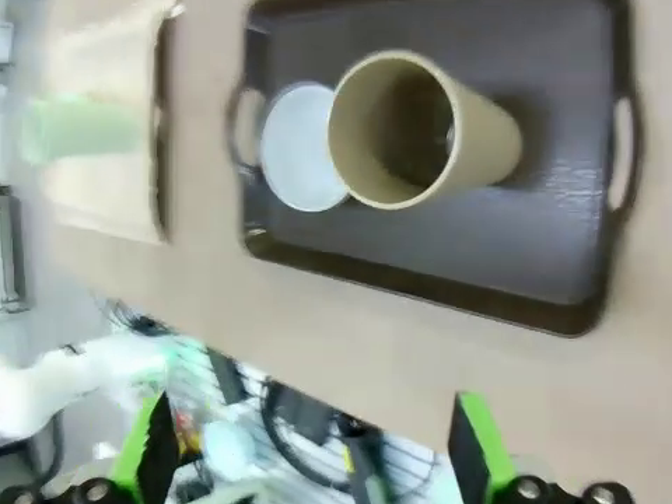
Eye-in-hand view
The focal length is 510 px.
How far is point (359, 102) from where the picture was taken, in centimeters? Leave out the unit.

31

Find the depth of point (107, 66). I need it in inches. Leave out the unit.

28

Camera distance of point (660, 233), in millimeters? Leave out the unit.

328

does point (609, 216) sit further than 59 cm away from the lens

no

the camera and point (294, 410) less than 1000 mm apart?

yes

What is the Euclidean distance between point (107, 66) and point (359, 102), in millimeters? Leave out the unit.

572

